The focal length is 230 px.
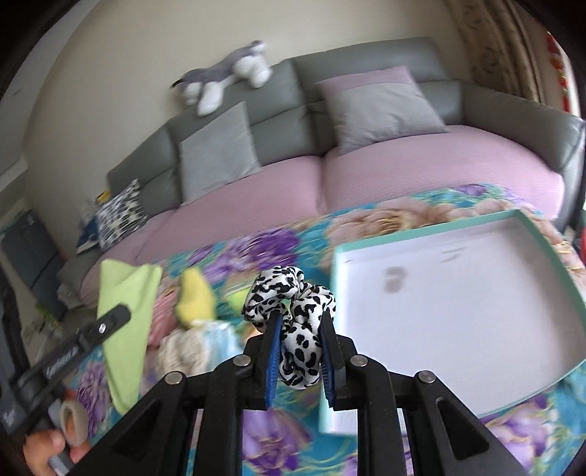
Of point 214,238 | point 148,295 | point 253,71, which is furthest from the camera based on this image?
point 253,71

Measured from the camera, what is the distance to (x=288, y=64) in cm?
79.8

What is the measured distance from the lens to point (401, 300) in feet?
0.766

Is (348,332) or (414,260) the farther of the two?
(414,260)

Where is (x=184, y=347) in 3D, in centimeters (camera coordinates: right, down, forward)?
(-12.6, 9.9, 21.5)

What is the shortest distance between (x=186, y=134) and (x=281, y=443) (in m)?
1.308

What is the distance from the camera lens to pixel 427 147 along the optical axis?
0.511 metres

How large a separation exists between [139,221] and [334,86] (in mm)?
1215

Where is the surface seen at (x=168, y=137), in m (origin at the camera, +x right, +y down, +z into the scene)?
(-0.771, -0.724, 1.046)

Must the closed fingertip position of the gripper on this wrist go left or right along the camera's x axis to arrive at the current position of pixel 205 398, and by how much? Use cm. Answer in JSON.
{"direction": "left", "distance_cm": 3.3}

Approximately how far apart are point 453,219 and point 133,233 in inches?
54.12

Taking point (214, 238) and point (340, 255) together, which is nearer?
point (340, 255)

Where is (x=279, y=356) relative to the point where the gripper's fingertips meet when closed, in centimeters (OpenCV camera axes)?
(-0.9, 0.8, -3.3)

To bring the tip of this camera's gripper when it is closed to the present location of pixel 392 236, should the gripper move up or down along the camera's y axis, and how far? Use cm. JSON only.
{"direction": "up", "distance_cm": 6.5}

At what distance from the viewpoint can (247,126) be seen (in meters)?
0.849

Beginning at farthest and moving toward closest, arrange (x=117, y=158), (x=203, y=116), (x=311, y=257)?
(x=117, y=158)
(x=203, y=116)
(x=311, y=257)

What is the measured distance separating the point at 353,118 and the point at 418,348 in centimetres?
73.7

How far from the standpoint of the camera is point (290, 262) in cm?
36.1

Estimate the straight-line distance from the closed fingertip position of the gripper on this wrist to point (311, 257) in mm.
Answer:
228

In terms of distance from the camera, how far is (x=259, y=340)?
9.5 cm

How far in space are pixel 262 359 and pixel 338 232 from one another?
317 millimetres

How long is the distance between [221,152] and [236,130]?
115mm

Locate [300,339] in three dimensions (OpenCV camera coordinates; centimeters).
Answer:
(0.2, 3.7, 9.8)

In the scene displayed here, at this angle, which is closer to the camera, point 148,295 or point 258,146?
point 148,295

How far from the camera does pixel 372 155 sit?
1.931 ft

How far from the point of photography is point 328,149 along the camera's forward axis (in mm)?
891

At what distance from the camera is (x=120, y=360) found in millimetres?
146
